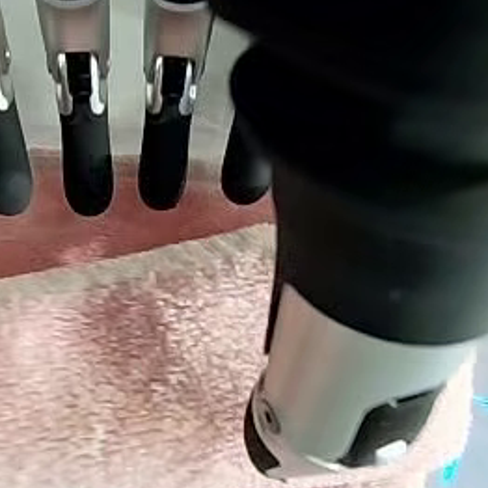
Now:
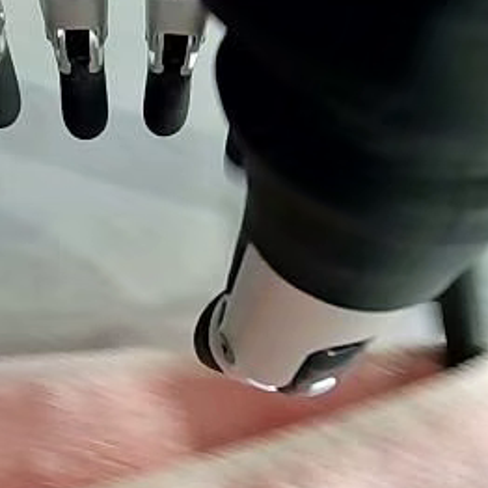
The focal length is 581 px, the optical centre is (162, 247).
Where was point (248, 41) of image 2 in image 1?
on the gripper
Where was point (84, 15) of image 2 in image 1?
on the gripper
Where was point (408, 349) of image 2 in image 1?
hidden
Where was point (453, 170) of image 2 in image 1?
on the gripper
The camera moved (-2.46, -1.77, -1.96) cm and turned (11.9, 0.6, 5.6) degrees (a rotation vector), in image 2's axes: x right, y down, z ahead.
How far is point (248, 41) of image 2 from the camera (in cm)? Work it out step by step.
In image 1: it moves with the camera, so can't triangulate
Depth by eye ≈ 6.2 cm
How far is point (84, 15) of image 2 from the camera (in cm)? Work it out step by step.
In image 1: it moves with the camera, so can't triangulate
Depth by eye ≈ 15.1 cm
